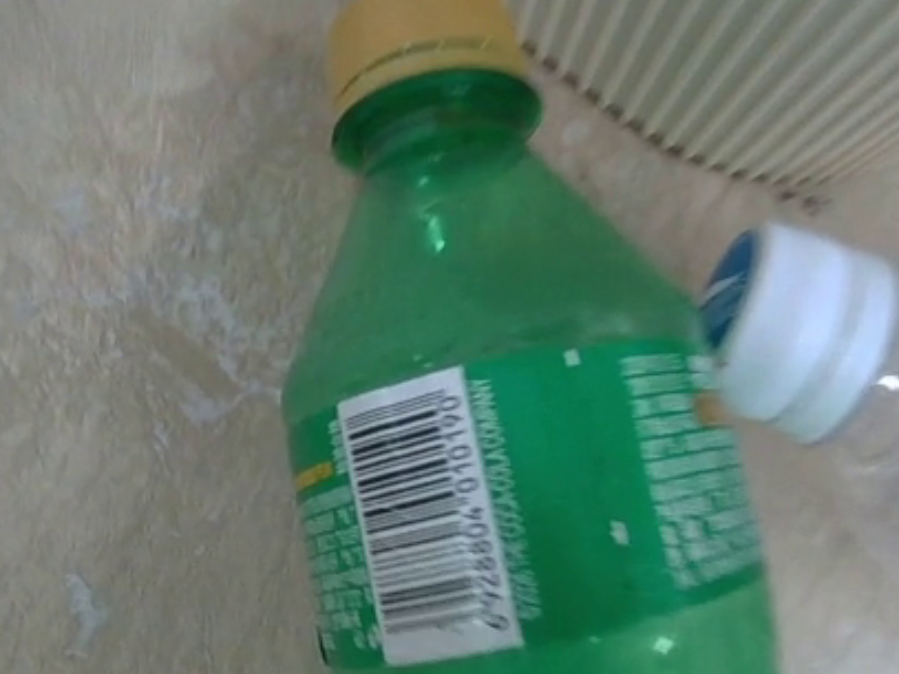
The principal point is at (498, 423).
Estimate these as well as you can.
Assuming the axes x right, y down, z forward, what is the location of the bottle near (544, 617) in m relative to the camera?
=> (0.005, 0.021, 0.092)
